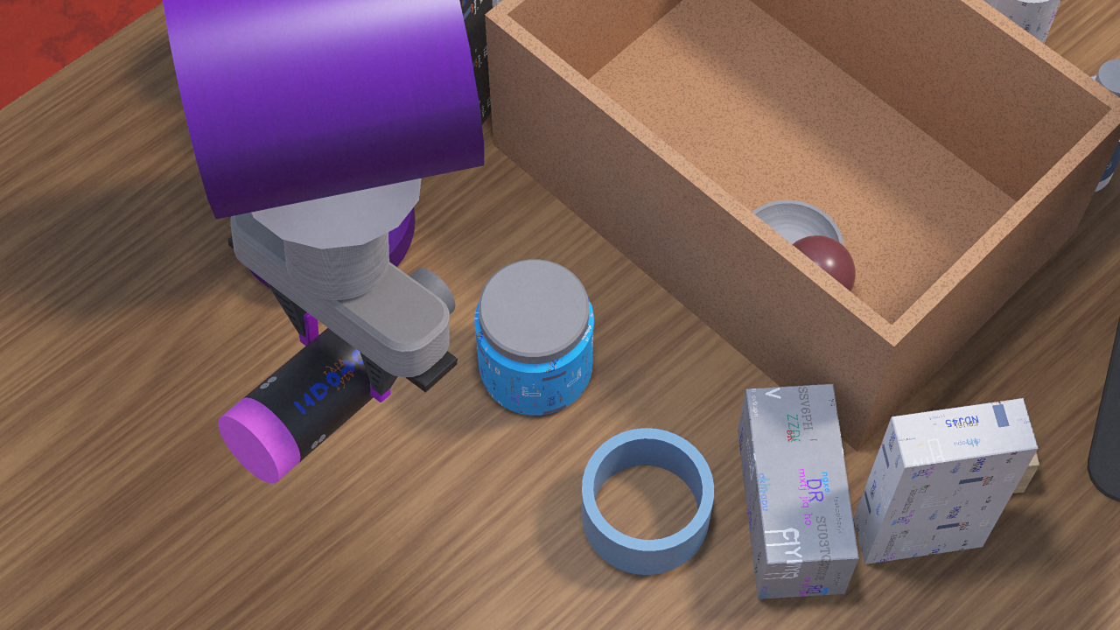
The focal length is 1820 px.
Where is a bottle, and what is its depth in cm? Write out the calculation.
Location: (304, 400)
Opposite edges: (271, 374), (326, 438)
Apparent span = √((326 − 271)² + (438 − 374)²) = 84 px
True span ≈ 4.2 cm
Depth = focal length × true span ÷ apparent span = 1820 × 4.2 ÷ 84 = 91.0 cm
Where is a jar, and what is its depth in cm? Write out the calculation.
Location: (535, 337)
Opposite edges: (533, 259), (533, 415)
Apparent span = 415 − 259 = 156 px
True span ≈ 11.8 cm
Depth = focal length × true span ÷ apparent span = 1820 × 11.8 ÷ 156 = 137.7 cm
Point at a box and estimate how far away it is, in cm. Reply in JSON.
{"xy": [943, 479], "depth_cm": 116.3}
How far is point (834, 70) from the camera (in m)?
1.484
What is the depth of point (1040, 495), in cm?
131.2
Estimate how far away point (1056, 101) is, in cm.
130.4
